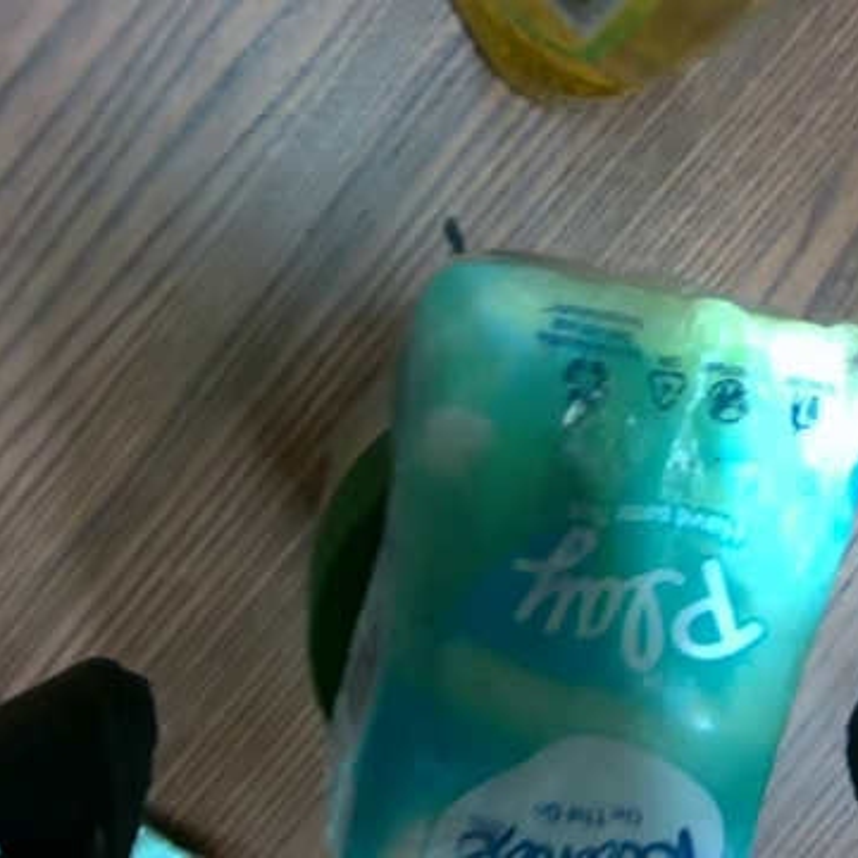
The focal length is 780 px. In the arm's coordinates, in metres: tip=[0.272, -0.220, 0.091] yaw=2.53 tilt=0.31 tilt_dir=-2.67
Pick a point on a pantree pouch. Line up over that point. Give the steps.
Pantree pouch: pixel (630, 420)
Where the gripper would land: (485, 705)
Offset right in the image ≈ 0.012 m
Offset up in the image ≈ 0.038 m
Image right, in the arm's axes = (cos(yaw), sin(yaw)) = (cos(2.53), sin(2.53)) = (-0.819, 0.574)
Image up, in the arm's axes = (-sin(yaw), cos(yaw)) = (-0.574, -0.819)
Move = offset right · image right + offset up · image up = 0.012 · (-0.819, 0.574) + 0.038 · (-0.574, -0.819) = (-0.032, -0.024) m
New position = tip + move = (0.272, -0.220) + (-0.032, -0.024) = (0.240, -0.244) m
Distance to move = √((-0.032)² + (-0.024)²) = 0.040 m
Lined up before moving (within 0.02 m)? 0.040 ≥ 0.02, so no
